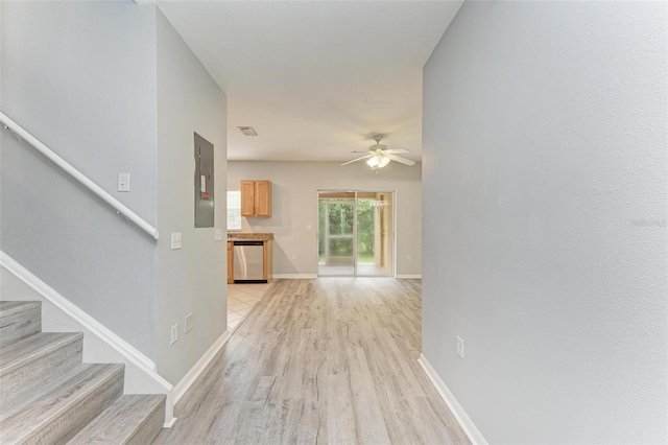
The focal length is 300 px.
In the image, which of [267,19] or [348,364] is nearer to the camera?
[267,19]

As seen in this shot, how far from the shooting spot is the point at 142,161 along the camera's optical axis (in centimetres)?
191

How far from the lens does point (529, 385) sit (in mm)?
1203

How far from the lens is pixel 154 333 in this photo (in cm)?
190

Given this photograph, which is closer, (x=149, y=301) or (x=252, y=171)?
(x=149, y=301)

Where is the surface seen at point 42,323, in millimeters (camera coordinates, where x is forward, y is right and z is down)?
(1849, -1812, 625)

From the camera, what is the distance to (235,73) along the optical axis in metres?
2.79

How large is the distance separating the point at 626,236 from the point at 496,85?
0.97m

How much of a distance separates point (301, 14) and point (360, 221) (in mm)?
5320

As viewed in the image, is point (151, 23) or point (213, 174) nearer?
point (151, 23)

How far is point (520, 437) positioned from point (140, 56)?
2.90 m

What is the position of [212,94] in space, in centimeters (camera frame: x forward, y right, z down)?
(287, -117, -123)

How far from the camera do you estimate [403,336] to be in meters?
3.29

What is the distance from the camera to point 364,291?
5.49m

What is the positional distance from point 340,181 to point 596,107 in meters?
6.03

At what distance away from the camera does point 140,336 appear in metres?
1.91

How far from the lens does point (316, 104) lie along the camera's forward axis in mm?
3508

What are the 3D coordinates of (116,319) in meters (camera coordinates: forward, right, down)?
(1.91, -1.40, 0.62)

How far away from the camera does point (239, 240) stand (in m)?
6.27

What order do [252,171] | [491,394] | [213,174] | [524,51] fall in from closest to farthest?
[524,51] < [491,394] < [213,174] < [252,171]

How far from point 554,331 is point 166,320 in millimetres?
2155

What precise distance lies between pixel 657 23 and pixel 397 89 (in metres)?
2.55

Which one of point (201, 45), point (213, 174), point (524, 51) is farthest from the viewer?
point (213, 174)
